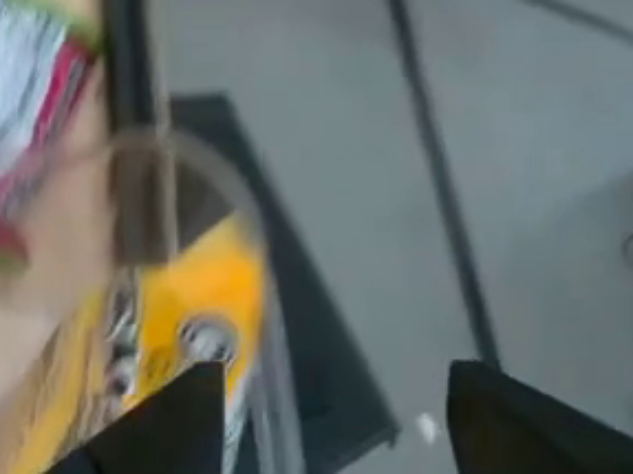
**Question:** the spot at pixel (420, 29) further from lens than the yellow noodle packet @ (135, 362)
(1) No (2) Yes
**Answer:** (2)

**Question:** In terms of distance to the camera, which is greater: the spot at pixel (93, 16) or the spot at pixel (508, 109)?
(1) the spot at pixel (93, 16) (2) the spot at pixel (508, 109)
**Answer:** (2)

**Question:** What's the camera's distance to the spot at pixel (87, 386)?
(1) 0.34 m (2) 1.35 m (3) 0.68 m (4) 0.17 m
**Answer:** (4)

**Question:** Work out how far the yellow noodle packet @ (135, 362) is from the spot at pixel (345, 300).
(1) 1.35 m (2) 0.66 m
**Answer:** (1)

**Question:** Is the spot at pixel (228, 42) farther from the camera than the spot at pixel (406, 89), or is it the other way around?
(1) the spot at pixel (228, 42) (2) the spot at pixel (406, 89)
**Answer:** (2)

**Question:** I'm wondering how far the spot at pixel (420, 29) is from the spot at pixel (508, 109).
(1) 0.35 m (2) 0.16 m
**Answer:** (1)

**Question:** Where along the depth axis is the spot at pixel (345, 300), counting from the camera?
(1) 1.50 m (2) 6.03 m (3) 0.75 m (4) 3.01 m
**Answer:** (1)

